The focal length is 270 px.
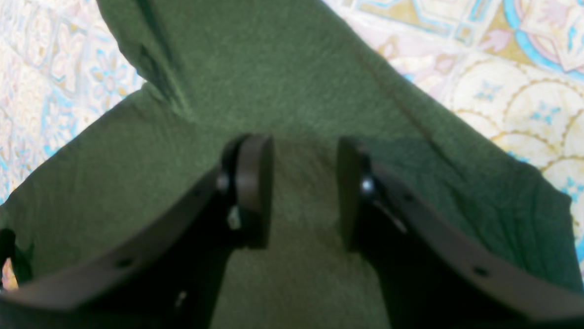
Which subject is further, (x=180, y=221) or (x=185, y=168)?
(x=185, y=168)

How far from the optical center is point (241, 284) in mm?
230

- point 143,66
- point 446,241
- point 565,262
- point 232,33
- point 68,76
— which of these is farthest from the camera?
point 68,76

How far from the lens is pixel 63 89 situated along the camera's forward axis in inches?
13.06

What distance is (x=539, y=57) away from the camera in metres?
0.135

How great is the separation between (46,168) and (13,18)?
21.6 centimetres

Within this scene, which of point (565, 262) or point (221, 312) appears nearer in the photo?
point (565, 262)

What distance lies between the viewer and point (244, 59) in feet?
0.708

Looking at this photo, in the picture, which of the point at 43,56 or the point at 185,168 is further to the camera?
the point at 43,56

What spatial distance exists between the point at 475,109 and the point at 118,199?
0.336m

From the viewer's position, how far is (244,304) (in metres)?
0.230

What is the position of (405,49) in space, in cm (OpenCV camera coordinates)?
(6.9, -7.0, 16.3)

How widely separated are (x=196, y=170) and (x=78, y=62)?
20.9 cm

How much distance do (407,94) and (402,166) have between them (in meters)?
0.044

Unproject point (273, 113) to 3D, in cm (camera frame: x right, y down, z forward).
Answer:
(-1.4, -3.8, 20.7)

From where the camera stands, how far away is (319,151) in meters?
0.192

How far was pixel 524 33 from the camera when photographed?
5.40 inches

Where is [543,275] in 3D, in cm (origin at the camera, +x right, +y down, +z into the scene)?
(13.6, 6.0, 13.9)

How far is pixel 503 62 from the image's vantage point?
142 millimetres

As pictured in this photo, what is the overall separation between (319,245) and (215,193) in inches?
5.19

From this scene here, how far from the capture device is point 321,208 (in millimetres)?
194

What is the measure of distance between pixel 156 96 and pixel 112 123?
0.074 meters

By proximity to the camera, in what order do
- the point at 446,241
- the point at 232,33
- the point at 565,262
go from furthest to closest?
the point at 232,33, the point at 565,262, the point at 446,241
